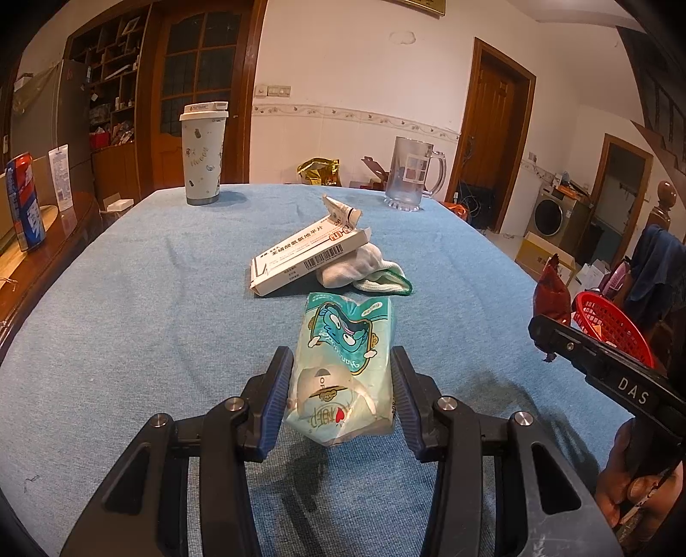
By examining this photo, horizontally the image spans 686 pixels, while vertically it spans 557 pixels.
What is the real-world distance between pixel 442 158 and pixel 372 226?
0.812 feet

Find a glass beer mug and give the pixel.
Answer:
[412, 173]

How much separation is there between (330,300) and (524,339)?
224 millimetres

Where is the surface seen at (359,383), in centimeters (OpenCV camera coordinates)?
(0.7, 4.0, 10.1)

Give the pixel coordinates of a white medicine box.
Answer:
(309, 259)

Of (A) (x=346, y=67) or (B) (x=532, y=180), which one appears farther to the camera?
(B) (x=532, y=180)

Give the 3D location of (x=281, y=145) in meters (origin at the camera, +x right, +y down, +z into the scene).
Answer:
(-0.463, -1.087, 1.815)

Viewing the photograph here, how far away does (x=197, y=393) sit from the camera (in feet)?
0.466

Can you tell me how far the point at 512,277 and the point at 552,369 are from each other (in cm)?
18.8

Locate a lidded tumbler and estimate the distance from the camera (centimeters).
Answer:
(203, 154), 36.3 centimeters

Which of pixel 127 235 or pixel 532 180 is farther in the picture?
pixel 532 180

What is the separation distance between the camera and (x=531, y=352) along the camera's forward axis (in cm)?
21.1

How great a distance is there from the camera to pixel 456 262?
35.0 centimetres

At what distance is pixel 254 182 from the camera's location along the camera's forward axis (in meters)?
1.941

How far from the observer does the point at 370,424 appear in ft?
0.307

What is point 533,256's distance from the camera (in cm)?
127.7

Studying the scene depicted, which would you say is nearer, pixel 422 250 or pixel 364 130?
pixel 422 250

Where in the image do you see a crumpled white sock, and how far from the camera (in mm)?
[365, 270], 252 mm

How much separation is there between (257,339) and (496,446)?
173 millimetres

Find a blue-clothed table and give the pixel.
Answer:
(129, 308)

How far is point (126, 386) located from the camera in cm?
12.8

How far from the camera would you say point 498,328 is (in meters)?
0.239
